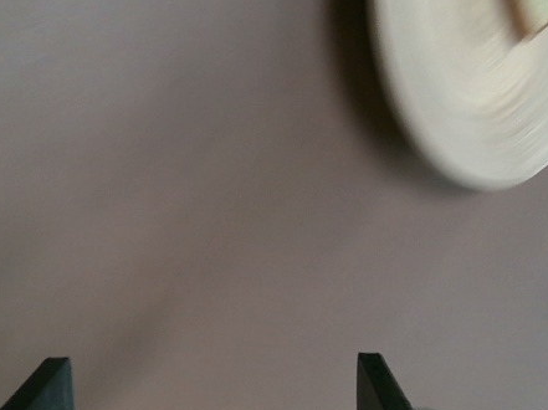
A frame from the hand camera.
From the hand's current position, the plate at pixel (490, 103) is to the right.
In the gripper's camera frame, the direction toward the plate at pixel (490, 103) is up.
From the viewpoint of this photo, the plate at pixel (490, 103) is 16 in away.
